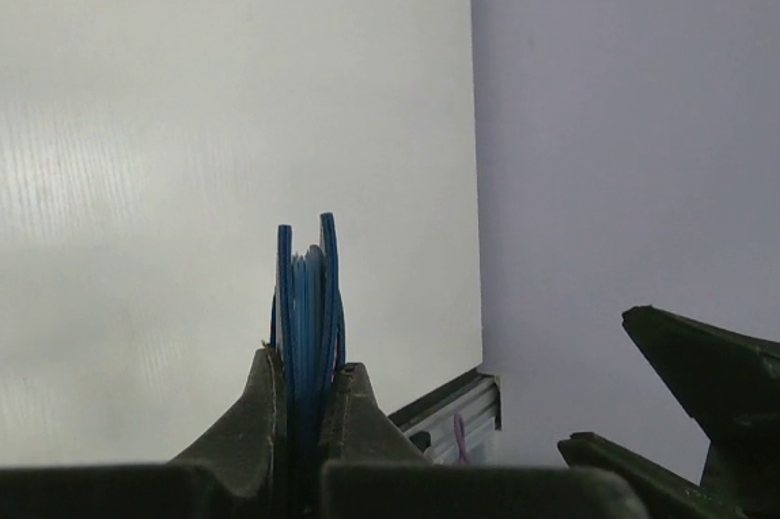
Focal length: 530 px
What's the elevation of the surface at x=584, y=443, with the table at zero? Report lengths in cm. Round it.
31 cm
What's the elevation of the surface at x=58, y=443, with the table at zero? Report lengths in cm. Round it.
0 cm
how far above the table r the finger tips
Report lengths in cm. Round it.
26 cm
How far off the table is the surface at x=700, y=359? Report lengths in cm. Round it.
34 cm
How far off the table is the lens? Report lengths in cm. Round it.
36 cm
